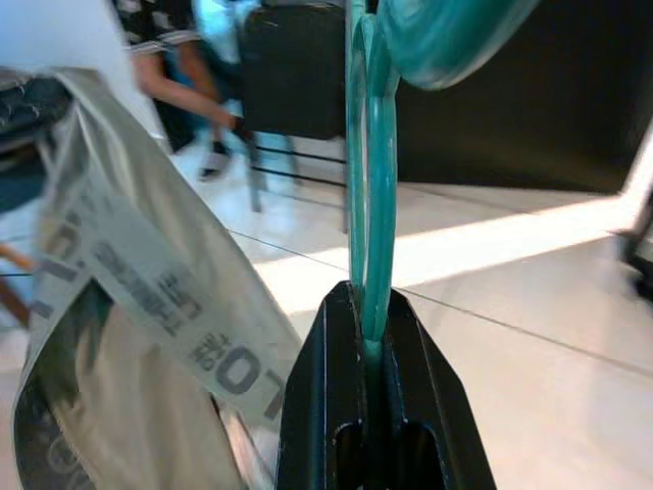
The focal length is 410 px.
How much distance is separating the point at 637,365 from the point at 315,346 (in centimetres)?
105.0

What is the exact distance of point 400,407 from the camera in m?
0.07

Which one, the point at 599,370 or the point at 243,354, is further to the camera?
the point at 599,370

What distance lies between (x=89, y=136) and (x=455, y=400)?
0.16 m

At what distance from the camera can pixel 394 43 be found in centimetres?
6.3

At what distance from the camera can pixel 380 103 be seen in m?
0.07

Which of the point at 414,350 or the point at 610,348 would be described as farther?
the point at 610,348

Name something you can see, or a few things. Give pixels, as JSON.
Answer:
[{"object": "dark chair", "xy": [291, 72]}]

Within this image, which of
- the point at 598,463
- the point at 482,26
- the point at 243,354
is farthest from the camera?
the point at 598,463

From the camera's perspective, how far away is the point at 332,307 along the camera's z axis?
3.14 inches

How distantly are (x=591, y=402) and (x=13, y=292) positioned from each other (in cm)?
126.6

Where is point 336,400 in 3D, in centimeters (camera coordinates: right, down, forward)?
(0.1, 2.5, 6.3)

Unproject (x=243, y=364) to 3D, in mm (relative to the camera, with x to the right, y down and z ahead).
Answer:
(-31, 45, 150)

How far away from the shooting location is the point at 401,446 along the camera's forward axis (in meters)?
0.06

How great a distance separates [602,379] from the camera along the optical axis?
33.54 inches

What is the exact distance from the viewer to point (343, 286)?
0.09 meters

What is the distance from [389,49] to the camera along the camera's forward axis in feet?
0.21

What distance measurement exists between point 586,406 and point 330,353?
3.180 ft
